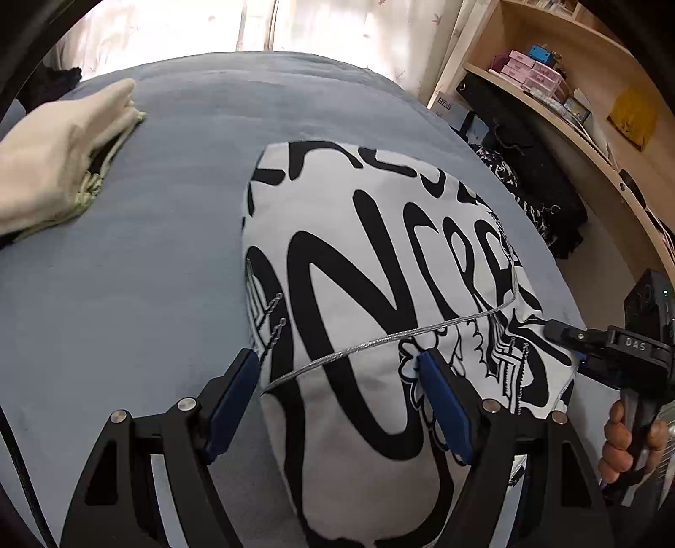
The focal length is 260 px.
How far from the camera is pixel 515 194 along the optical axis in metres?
0.67

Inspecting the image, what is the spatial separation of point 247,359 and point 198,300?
85 millimetres

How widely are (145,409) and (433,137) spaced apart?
25.88 inches

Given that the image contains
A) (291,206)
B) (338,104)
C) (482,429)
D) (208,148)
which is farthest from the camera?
(338,104)

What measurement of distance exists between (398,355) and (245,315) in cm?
10.3

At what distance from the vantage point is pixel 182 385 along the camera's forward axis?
12.7 centimetres

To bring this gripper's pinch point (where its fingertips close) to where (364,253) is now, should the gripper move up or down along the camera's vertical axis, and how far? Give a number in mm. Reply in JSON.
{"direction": "up", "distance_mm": 51}

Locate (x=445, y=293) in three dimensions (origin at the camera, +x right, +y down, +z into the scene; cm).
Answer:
(6.5, 0.5, 14.5)

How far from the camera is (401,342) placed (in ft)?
0.39

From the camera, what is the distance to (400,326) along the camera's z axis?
0.12 meters

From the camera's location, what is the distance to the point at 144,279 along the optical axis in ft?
0.50

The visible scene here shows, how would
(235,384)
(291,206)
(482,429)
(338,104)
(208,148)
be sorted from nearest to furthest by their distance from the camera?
(482,429) → (235,384) → (291,206) → (208,148) → (338,104)

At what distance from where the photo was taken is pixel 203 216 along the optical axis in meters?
0.20

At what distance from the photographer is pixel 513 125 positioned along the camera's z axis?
627 millimetres

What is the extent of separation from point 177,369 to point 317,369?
0.306 feet

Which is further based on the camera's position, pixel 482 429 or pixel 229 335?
pixel 229 335

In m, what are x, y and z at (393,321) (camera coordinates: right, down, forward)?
(0.028, 0.017, 0.124)

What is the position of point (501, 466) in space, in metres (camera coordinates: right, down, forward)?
(0.042, 0.046, 0.044)

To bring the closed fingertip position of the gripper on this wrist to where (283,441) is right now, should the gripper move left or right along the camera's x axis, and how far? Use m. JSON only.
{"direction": "left", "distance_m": 0.023}

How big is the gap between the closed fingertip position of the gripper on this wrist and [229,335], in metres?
0.07

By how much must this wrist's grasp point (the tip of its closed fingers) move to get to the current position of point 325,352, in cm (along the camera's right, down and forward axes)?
(-0.4, -0.6, -2.1)

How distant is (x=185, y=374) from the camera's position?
131 millimetres

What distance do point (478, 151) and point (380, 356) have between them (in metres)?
1.01

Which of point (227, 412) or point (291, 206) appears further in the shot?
point (291, 206)

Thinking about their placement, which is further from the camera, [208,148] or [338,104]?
[338,104]

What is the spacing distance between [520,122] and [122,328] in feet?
3.60

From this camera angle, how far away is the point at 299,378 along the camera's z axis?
10.5cm
